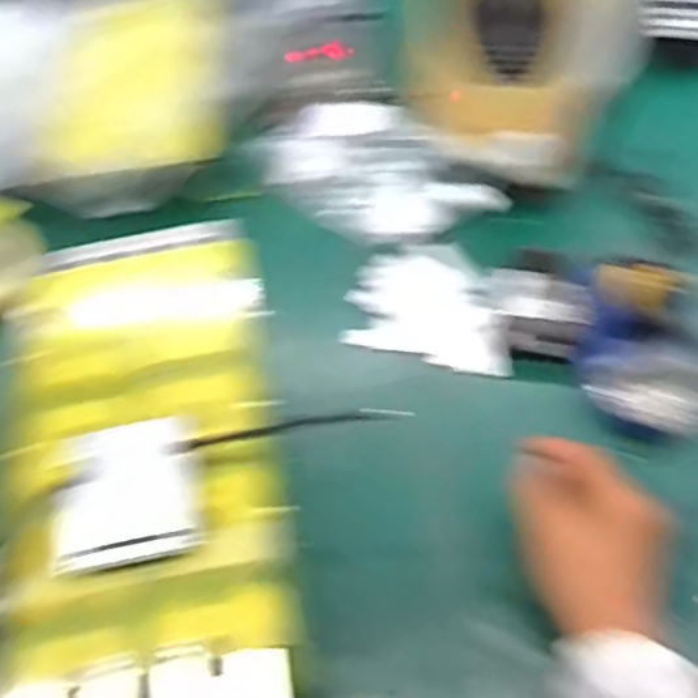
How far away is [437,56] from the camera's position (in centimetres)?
64.2

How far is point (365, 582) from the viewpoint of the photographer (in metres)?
0.499

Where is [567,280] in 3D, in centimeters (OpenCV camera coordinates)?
(18.9, -5.9, 62.7)

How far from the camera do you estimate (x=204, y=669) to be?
34.6 cm

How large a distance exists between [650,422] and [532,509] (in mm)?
127

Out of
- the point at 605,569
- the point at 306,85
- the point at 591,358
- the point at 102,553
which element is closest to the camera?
the point at 102,553

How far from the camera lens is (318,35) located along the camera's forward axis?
748 mm

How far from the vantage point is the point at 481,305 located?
2.041 ft

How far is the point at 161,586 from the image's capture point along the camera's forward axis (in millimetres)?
365

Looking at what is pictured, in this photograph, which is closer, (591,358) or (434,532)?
(434,532)

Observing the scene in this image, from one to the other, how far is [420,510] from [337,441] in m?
0.075

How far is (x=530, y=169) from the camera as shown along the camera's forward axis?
64.4cm

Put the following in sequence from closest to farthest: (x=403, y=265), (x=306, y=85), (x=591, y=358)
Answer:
(x=591, y=358) < (x=403, y=265) < (x=306, y=85)

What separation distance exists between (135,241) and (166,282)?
0.146 ft

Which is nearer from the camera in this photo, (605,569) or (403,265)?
(605,569)

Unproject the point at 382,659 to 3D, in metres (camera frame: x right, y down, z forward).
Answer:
(0.022, 0.206, 0.482)

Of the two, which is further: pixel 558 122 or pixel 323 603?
pixel 558 122

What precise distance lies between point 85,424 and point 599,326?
1.270 feet

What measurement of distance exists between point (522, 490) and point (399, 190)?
0.325m

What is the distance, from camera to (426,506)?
50.5 centimetres

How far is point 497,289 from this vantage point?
0.632 meters

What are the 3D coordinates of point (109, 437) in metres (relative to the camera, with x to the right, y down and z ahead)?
(-0.135, 0.050, 0.408)

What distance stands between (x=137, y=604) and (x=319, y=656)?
0.557 feet
